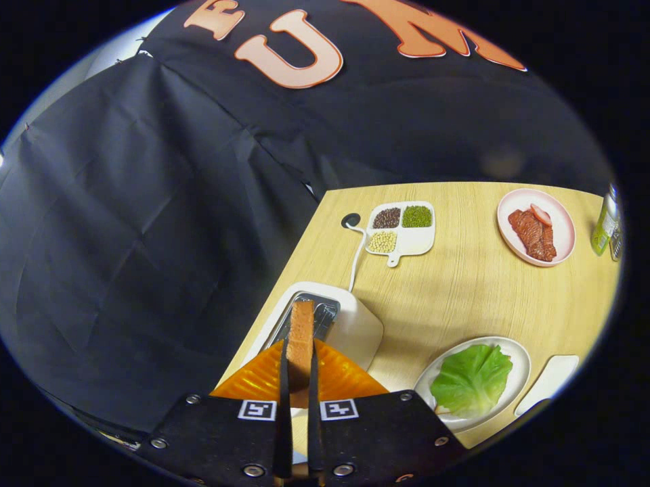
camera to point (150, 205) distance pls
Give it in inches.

25 inches.

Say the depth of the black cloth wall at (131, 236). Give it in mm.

592 millimetres.

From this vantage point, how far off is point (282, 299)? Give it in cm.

32 centimetres.

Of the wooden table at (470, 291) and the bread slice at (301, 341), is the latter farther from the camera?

No.

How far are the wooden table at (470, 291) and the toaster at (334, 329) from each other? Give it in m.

0.27 metres.

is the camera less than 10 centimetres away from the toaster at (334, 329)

No.

